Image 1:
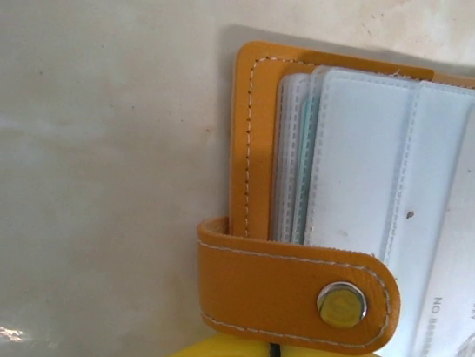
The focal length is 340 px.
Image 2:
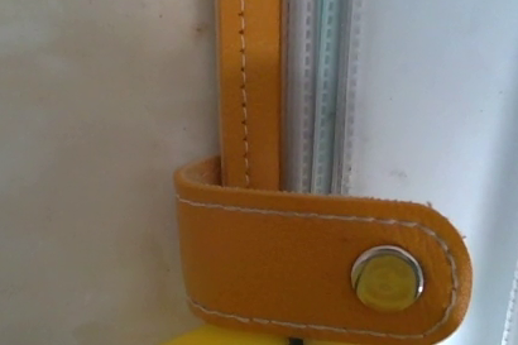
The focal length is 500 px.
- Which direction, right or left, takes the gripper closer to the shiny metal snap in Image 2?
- right
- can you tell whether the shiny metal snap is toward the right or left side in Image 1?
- right
